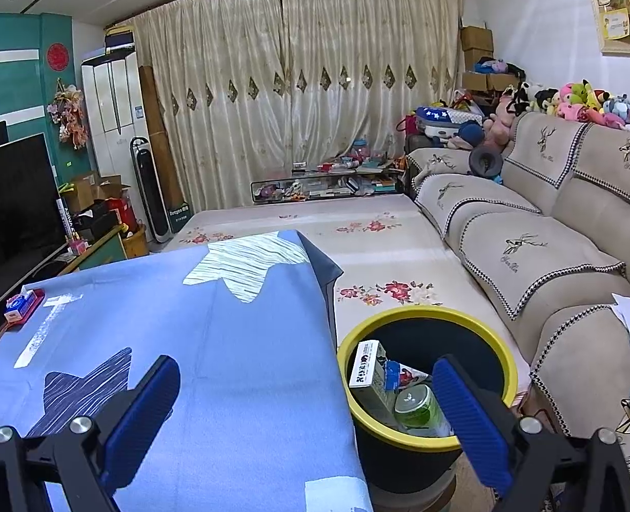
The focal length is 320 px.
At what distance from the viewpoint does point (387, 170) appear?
8.270ft

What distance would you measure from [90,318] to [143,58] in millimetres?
2967

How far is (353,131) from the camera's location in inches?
105.97

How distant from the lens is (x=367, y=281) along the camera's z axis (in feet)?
4.567

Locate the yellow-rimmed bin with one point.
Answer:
(432,382)

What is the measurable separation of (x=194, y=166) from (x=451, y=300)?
99.60 inches

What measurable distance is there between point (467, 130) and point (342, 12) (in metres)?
1.496

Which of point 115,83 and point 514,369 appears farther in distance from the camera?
point 115,83

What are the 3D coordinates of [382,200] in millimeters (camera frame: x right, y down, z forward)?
(519, -427, 2360)

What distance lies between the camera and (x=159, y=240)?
2.426m

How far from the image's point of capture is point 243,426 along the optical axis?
25.0 cm

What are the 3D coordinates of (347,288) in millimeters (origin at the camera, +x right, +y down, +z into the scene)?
(140, 139, 1358)

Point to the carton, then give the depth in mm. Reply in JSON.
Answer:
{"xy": [367, 372], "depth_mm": 362}

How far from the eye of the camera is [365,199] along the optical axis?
242.6 centimetres

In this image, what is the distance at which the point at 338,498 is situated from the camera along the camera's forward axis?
0.184 meters

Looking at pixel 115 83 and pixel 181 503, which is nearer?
pixel 181 503

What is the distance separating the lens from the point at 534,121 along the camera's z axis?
1.489 meters

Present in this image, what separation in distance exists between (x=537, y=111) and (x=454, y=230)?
1.162 m

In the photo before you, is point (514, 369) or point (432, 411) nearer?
point (514, 369)
